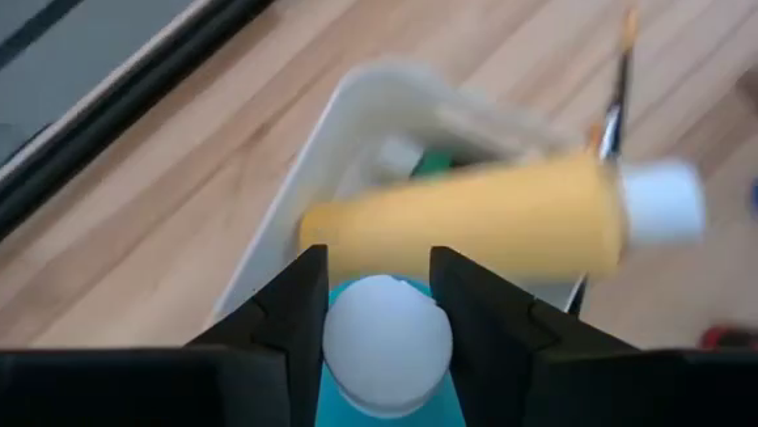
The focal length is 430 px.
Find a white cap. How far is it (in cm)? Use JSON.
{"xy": [386, 342], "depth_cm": 8.8}
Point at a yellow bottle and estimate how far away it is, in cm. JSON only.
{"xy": [541, 219], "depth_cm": 16.2}
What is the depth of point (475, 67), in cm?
27.2
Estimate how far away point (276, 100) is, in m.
0.28
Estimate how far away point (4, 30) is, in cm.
129.0
